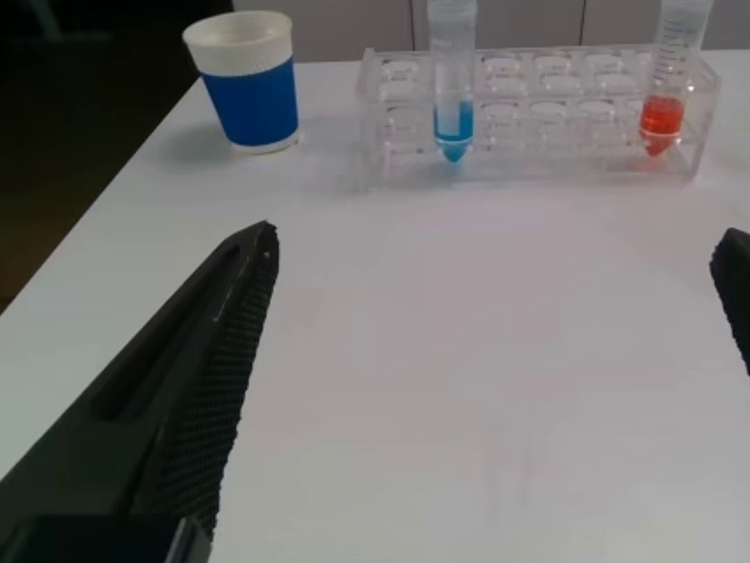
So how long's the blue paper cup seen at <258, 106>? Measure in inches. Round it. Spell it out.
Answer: Four inches.
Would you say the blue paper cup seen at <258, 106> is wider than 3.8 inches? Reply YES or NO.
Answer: NO.
